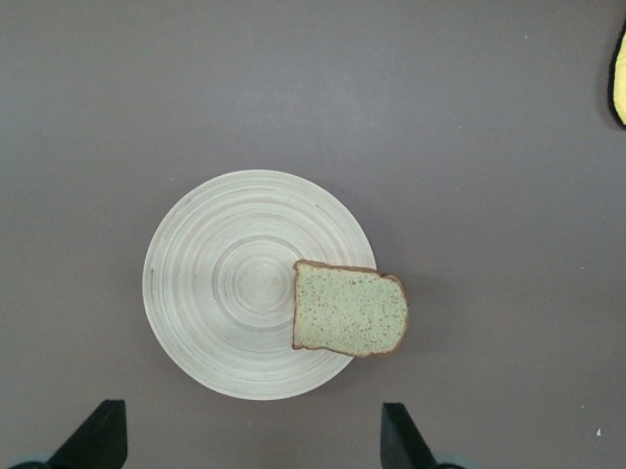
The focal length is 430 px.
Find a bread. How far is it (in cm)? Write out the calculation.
Pixel: (350, 309)
Edge pixels: (296, 303), (406, 318)
Span in pixels = sqrt((406 - 296)**2 + (318 - 303)**2) = 111 px
Physical span ~ 13.6 cm
Depth = focal length * physical span / span in pixels = 430 * 13.6 / 111 = 52.7 cm
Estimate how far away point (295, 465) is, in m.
0.620
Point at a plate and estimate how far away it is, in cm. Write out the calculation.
Pixel: (226, 247)
Edge pixels: (226, 394), (283, 173)
Span in pixels = sqrt((283 - 226)**2 + (394 - 173)**2) = 228 px
Physical span ~ 29.8 cm
Depth = focal length * physical span / span in pixels = 430 * 29.8 / 228 = 56.2 cm
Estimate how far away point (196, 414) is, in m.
0.618
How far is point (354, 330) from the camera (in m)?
0.528
